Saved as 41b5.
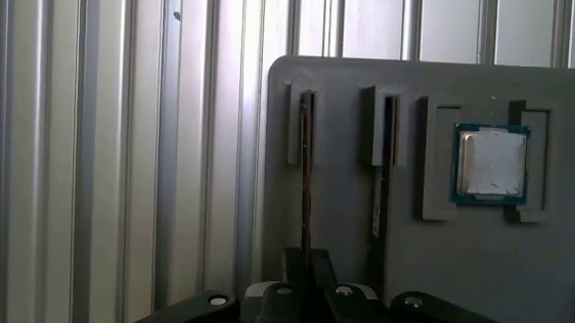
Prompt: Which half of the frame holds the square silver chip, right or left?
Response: right

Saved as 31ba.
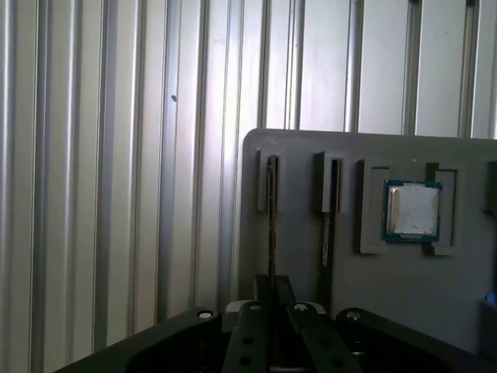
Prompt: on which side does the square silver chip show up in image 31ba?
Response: right

